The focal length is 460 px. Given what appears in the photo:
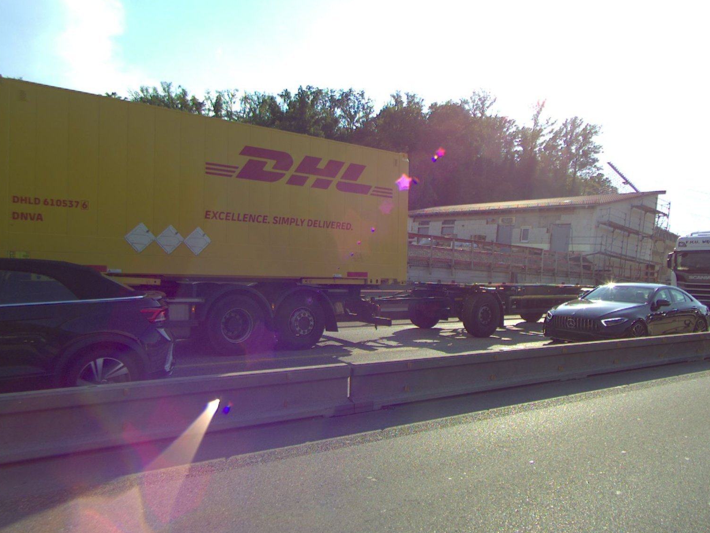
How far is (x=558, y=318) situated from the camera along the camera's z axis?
10.9 metres

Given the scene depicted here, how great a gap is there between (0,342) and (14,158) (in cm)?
341

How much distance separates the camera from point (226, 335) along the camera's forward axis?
316 inches

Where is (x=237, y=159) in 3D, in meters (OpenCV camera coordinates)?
(-2.08, -1.79, 8.05)

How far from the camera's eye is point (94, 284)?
182 inches

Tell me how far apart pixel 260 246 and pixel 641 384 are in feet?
20.4

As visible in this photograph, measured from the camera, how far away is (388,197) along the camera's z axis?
9920mm

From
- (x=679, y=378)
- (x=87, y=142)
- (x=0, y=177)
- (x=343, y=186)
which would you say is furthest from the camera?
(x=343, y=186)

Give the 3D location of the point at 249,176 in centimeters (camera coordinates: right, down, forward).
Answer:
(-188, -154, 815)

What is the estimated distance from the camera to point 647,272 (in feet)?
131

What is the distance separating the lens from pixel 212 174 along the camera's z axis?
7.79 metres

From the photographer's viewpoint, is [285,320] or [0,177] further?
[285,320]

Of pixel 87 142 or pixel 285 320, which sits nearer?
pixel 87 142

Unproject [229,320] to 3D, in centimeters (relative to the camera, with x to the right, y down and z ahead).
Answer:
(-225, 93, 816)

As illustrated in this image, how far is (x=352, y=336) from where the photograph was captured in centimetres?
1029

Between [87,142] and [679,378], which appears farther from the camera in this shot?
[679,378]

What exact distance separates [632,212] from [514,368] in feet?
127

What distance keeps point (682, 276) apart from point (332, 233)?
2002 centimetres

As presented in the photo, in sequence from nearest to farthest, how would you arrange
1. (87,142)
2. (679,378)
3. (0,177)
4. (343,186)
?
(0,177), (87,142), (679,378), (343,186)

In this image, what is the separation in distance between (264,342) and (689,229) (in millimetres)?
22590

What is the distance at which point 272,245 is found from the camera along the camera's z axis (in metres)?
8.43

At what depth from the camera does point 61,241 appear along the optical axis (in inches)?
257

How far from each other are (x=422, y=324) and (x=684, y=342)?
5.93m
